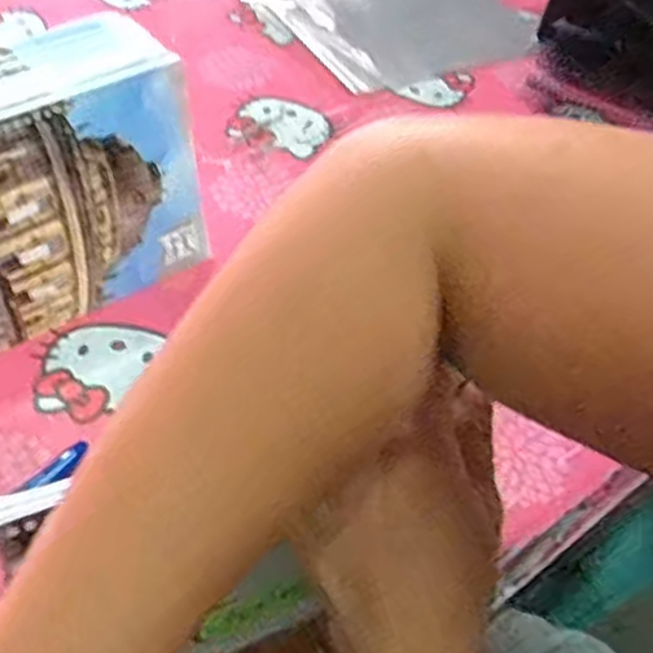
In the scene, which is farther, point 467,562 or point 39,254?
point 39,254

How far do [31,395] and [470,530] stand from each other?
28.0cm

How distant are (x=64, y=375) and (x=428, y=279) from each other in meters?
0.313

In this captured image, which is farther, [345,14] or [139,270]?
[345,14]

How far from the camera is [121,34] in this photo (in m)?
0.483

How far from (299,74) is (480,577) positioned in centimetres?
52.4

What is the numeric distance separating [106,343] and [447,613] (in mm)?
283

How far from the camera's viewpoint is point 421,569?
1.017 feet

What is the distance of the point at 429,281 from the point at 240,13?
0.610 m

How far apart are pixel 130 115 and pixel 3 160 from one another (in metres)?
0.084

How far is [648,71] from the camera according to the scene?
79.4 centimetres

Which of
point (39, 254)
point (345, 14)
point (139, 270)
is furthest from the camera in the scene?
point (345, 14)

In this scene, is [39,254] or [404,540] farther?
[39,254]

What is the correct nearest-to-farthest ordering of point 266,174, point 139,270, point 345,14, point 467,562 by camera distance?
1. point 467,562
2. point 139,270
3. point 266,174
4. point 345,14

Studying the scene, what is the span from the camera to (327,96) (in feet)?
2.314

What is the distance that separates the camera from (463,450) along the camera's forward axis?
12.63 inches

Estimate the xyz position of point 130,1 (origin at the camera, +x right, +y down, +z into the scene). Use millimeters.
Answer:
(-192, -318, 752)

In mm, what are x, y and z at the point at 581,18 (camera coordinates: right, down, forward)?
(242, -295, 783)

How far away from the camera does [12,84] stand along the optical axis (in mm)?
437

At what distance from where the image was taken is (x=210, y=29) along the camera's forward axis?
29.49 inches

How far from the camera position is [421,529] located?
310 mm

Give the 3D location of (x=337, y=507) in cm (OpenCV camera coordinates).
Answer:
(0.3, 6.5, 31.6)

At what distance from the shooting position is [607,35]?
78.3 centimetres
